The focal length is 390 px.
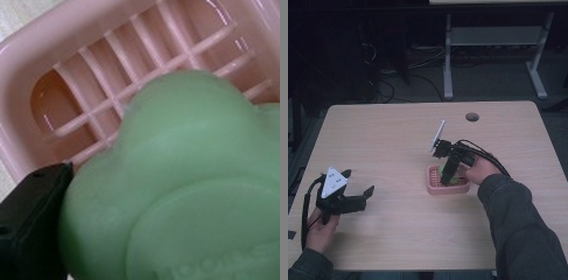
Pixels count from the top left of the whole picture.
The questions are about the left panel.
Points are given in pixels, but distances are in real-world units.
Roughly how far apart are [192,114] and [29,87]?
6.0cm

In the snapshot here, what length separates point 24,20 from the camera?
5.40 inches

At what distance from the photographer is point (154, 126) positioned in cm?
6.8

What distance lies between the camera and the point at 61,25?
10.4 centimetres

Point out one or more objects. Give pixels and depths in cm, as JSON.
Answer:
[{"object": "pink slatted soap dish", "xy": [89, 61], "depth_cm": 11.6}, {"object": "pale green flower-shaped soap", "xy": [209, 220], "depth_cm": 6.7}]

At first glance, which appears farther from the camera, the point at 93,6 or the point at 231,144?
the point at 93,6

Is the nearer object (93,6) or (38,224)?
(38,224)

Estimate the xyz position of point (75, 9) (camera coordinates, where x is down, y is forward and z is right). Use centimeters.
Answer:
(-3.4, 10.3, -1.7)

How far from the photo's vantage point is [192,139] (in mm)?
66

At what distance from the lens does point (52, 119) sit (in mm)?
119

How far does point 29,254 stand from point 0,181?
7.9cm

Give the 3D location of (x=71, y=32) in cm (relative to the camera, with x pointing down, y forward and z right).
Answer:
(-2.9, 10.5, -1.8)

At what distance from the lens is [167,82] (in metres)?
0.075

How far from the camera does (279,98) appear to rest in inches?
4.28

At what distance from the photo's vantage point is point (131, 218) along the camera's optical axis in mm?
69

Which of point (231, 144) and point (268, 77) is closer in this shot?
point (231, 144)
